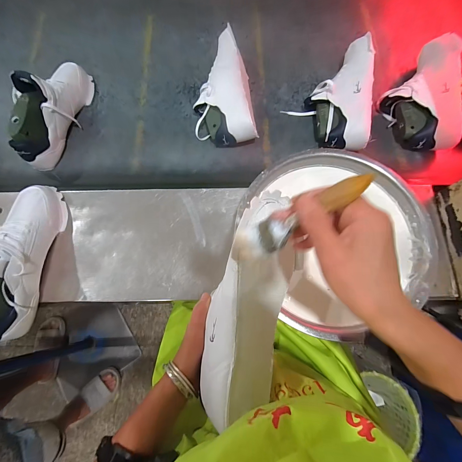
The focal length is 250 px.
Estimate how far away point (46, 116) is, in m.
0.545
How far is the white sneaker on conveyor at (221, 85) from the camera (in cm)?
61.1
